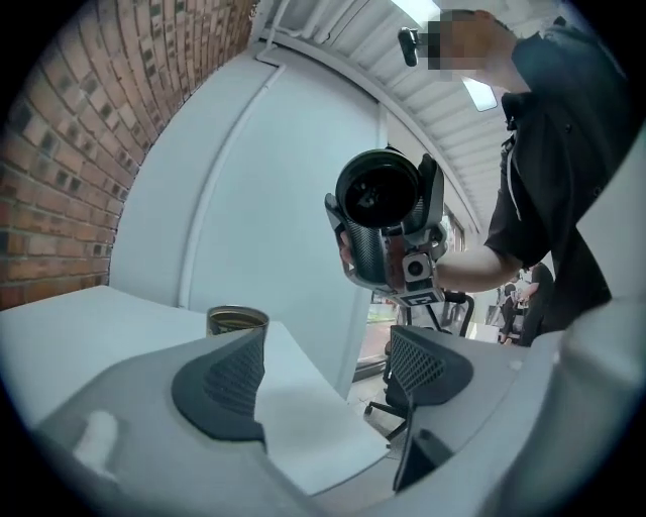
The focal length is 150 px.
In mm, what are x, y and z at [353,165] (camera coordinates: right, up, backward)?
(26, 80, -124)

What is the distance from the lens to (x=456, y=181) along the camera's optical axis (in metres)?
1.80

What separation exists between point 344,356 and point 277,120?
144.0 cm

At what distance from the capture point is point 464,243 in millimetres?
2908

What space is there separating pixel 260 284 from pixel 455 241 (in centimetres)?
367.0

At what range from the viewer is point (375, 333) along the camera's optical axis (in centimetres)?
153.0

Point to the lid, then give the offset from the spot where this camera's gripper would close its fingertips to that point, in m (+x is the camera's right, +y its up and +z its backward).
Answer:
(380, 192), offset (0.047, 0.115, -0.030)

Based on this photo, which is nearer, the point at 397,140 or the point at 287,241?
the point at 287,241

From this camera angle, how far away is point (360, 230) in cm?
16.7

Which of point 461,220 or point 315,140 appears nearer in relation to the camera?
point 315,140

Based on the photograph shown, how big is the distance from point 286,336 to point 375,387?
1.39m

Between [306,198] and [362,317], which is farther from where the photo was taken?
[362,317]

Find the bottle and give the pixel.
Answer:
(237, 321)

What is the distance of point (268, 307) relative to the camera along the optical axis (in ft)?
2.12

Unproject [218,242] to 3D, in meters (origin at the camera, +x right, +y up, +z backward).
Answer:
(-0.438, 0.047, -0.557)

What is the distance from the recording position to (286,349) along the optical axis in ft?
1.36

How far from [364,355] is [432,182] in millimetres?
1776

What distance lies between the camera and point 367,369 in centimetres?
127.2

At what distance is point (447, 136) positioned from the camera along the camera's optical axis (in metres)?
1.34
